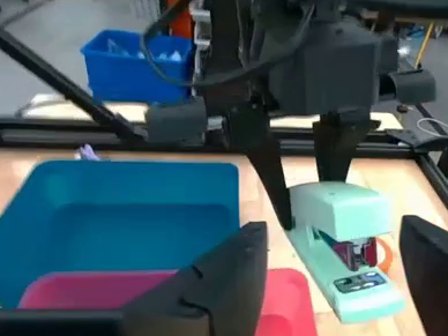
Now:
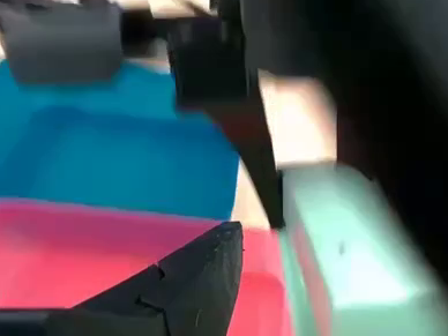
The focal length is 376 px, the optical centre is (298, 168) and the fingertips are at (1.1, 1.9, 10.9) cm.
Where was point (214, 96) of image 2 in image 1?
[245, 141]
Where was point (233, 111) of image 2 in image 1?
[258, 147]
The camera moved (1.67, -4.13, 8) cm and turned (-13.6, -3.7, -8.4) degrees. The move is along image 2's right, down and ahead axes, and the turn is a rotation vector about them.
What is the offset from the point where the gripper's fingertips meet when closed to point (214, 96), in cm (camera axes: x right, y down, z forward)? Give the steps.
In image 1: (245, 141)
Lens distortion: small
Without the rotation = (245, 141) rotated by (13.6, 3.7, 8.4) degrees = (279, 43)
Parallax in x = 279 - 214 = 65 px
Pixels from centre = 279 - 298 = -19 px
Depth = (focal length * move right - pixels from centre * move ahead) / parallax = (376 * 1.67 - (-19) * 8) / 65 = (627.92 - (-152)) / 65 = 779.92 / 65 = 12.0 cm
Right of the camera = (x - centre x) * depth / focal length = (214 - 298) * 12.0 / 376 = -2.7 cm
Down from the camera = (y - centre y) * depth / focal length = (96 - 168) * 12.0 / 376 = -2.3 cm
Offset = (right, down, depth) - fingertips = (-2.7, -2.3, 12.0) - (1.1, 1.9, 10.9) = (-3.8, -4.2, 1.1) cm
Between the fingers? no
